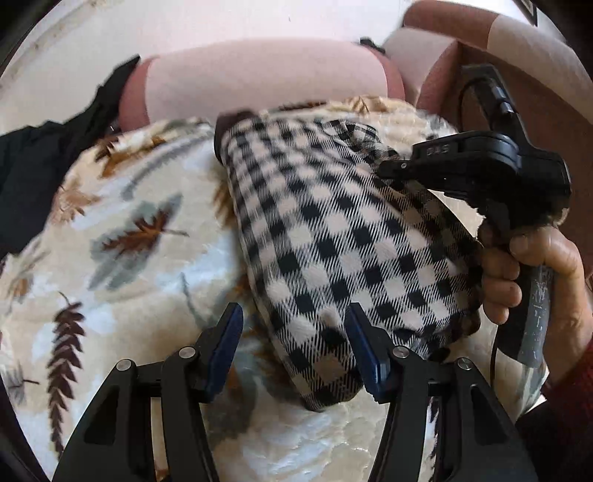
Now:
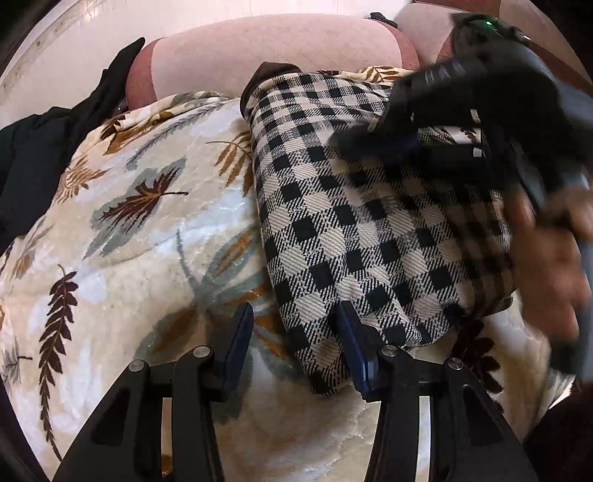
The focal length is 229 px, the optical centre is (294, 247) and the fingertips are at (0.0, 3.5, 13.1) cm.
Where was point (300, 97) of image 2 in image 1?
[277, 139]
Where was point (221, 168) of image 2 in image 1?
[217, 209]
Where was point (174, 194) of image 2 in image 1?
[174, 233]
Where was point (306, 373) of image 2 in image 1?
[313, 390]
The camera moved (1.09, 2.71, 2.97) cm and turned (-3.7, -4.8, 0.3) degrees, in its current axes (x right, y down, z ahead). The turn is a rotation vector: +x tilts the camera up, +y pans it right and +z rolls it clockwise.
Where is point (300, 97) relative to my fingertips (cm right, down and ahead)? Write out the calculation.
Same point in image 1: (277, 139)
Lens distortion: too large to triangulate
Estimated depth ≈ 20.5 cm
Right of the camera ≈ 0.6 cm
Down from the camera ≈ -16.0 cm
From the fingertips = (right, down, depth) − fingertips = (0.6, -16.0, 20.5) − (0.0, 3.5, 13.1) = (0.6, -19.5, 7.4) cm
Would the fingertips close on that exact spot? no
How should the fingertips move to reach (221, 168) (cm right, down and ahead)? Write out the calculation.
Same point in image 1: (217, 209)
Lens distortion: too large to triangulate
Estimated depth ≈ 24.5 cm
Right of the camera ≈ -8.4 cm
Down from the camera ≈ -9.2 cm
From the fingertips = (right, down, depth) − fingertips = (-8.4, -9.2, 24.5) − (0.0, 3.5, 13.1) = (-8.4, -12.7, 11.4) cm
Would the fingertips close on that exact spot? no
